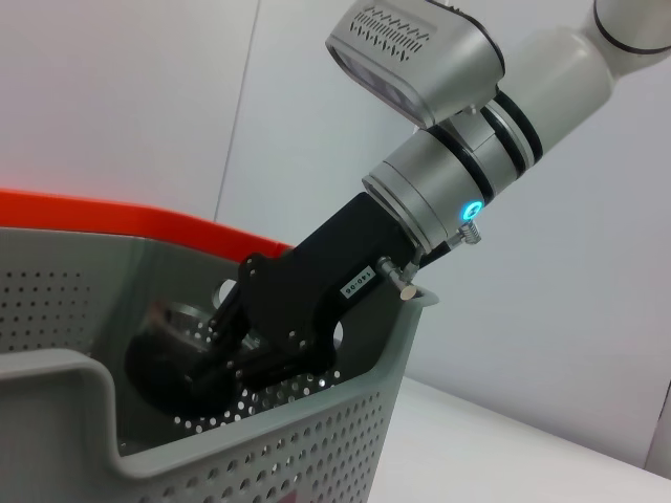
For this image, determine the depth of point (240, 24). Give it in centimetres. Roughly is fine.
55 centimetres
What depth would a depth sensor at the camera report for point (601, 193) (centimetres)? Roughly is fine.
80 centimetres
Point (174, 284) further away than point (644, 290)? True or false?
false
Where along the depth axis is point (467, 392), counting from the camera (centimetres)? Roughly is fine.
88 centimetres
